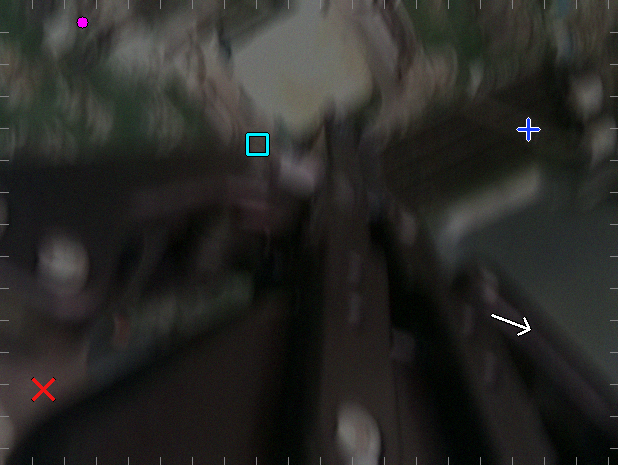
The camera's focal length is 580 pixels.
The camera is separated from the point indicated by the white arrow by 109 mm.
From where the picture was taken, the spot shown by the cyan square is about 226 mm away.
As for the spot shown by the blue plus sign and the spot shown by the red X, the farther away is the spot shown by the blue plus sign.
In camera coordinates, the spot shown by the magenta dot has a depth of 191 mm.
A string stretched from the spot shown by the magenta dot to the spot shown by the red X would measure 161 mm.
